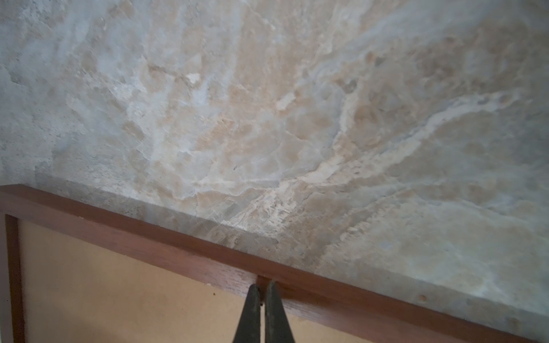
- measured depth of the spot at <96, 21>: 12 centimetres.
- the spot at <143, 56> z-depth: 11 centimetres.
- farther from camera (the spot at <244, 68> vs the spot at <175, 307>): The spot at <175, 307>.
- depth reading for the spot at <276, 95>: 10 centimetres.
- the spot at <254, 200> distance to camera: 11 centimetres.
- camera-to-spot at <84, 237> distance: 13 centimetres.
